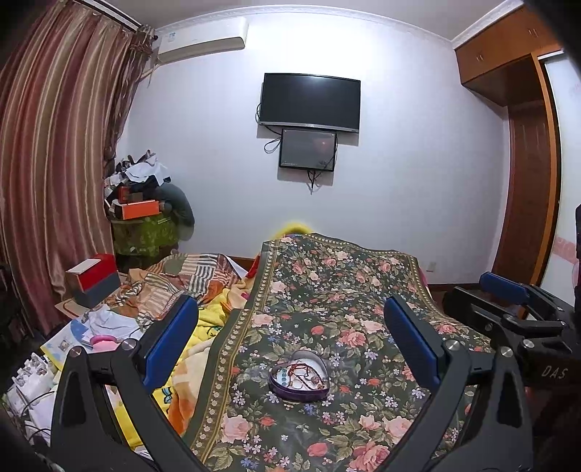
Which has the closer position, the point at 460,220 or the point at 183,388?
the point at 183,388

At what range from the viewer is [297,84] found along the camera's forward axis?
1.373 metres

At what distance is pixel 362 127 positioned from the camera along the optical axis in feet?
4.874

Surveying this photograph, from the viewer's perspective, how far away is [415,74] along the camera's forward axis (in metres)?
1.315

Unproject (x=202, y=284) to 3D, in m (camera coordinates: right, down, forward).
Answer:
(-0.425, 0.240, 0.992)

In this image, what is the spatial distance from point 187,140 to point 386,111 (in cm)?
161.0

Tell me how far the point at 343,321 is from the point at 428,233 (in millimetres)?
1599

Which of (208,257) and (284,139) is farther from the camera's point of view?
(284,139)

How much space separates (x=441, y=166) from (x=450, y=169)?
4.21 inches

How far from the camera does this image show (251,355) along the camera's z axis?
37.5 cm

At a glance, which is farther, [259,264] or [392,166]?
[392,166]

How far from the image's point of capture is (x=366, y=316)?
50.7 cm

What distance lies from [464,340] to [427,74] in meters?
2.059

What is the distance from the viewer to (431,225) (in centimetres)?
163.7

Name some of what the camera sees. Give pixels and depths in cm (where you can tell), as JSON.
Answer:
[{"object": "purple heart-shaped tin", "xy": [299, 377], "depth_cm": 31.5}, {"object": "TV", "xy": [310, 101], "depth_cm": 140.4}, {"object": "floral bedspread", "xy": [344, 290], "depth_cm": 74.2}, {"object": "cluttered green-draped stand", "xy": [145, 232], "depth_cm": 130.1}, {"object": "wooden wardrobe", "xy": [523, 181]}]

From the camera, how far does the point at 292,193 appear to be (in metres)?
1.649

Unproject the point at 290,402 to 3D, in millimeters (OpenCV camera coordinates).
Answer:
(-2, 271, 283)

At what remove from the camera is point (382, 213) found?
164.5cm
